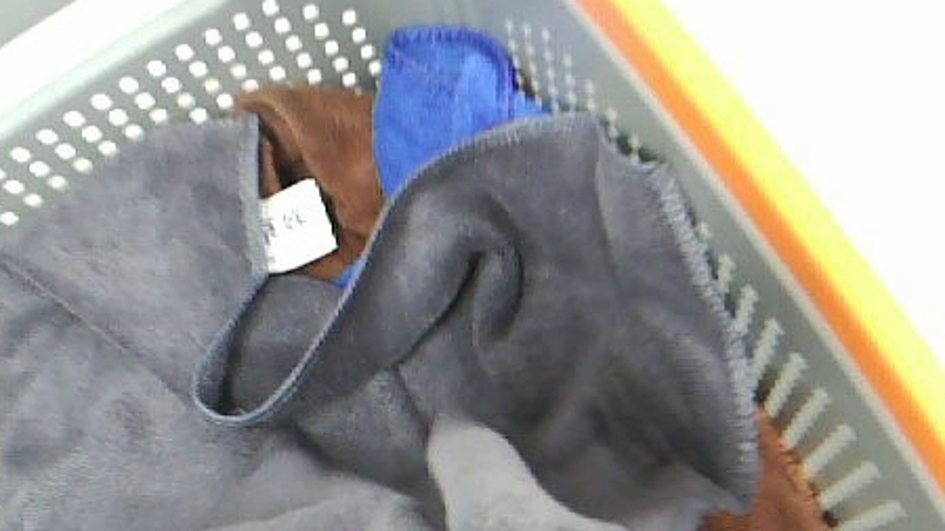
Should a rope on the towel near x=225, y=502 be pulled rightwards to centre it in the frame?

yes

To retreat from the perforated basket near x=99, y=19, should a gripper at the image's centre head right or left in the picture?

right

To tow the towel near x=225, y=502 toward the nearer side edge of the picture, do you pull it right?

no

